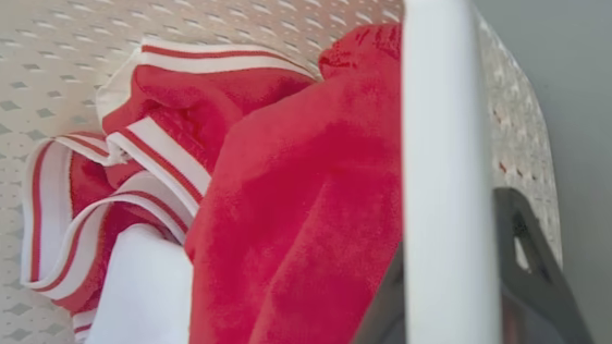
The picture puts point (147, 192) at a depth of 0.250 m.
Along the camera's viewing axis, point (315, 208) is 0.155 m out.
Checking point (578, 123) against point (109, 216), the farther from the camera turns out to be point (109, 216).
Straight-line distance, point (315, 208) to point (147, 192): 0.117 m.
